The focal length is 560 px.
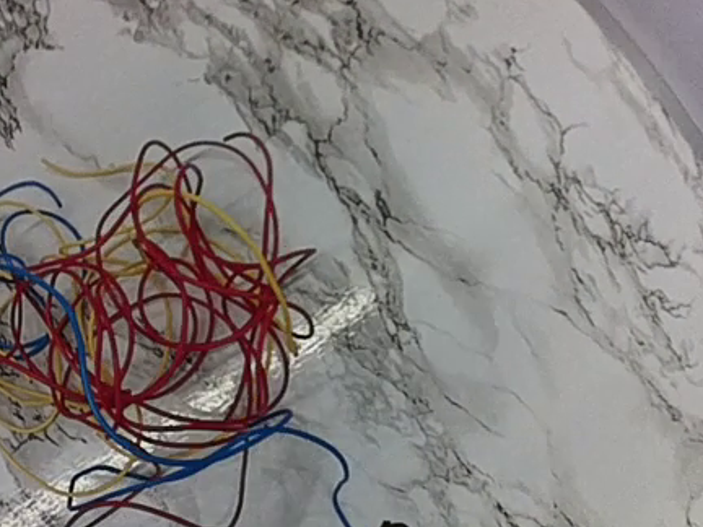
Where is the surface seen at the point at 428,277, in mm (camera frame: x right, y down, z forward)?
(34, 6, 247)

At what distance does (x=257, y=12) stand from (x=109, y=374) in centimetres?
19.0

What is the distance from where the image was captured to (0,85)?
0.234 metres

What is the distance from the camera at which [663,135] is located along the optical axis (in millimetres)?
293

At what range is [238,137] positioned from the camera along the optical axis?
247 millimetres

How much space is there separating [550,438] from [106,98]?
0.262 m

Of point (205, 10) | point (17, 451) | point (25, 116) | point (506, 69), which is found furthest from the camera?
point (506, 69)

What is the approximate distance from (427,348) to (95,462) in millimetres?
149

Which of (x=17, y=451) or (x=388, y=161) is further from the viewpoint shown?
(x=388, y=161)

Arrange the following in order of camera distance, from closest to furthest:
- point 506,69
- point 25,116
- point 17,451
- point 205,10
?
1. point 17,451
2. point 25,116
3. point 205,10
4. point 506,69

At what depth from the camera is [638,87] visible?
298 mm

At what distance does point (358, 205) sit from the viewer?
0.818ft

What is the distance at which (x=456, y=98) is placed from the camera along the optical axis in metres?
0.271

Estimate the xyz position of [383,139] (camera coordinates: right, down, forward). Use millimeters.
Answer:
(15, -58, 259)

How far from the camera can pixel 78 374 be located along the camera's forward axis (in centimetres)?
21.1

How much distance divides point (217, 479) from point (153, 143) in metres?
0.150

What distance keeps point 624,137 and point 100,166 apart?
273 mm

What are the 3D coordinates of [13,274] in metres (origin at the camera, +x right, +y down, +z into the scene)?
(-0.147, 0.004, 0.215)

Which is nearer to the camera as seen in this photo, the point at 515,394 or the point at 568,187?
the point at 515,394

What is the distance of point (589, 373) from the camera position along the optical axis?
251mm

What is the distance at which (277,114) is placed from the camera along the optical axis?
25.3cm

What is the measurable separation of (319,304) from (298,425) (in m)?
0.051

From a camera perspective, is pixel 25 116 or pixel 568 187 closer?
pixel 25 116
